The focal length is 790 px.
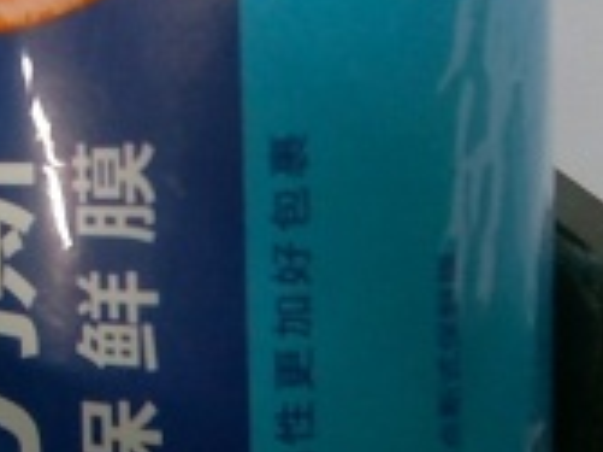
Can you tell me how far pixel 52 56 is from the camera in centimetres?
5.9

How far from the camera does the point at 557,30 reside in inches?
6.89

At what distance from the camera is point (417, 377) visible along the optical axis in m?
0.067

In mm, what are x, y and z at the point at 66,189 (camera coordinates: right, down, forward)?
(-19, -3, 61)

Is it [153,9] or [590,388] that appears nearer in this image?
[153,9]

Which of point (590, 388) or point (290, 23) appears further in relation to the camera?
point (590, 388)

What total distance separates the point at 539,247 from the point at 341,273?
0.022 meters

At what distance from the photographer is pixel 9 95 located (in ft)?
0.198

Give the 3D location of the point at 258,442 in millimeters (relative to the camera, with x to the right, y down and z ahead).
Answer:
(-4, 17, 64)

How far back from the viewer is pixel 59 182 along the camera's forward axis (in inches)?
2.39

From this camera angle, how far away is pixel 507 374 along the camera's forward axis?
72 mm

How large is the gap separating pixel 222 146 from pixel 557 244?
0.041 metres

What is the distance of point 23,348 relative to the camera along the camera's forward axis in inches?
2.50

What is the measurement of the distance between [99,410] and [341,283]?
22 mm

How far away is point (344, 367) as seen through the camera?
64 mm

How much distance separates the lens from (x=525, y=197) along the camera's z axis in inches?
2.84

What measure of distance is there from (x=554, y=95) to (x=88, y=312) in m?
0.136

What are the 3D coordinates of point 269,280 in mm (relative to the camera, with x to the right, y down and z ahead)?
(-3, 4, 61)
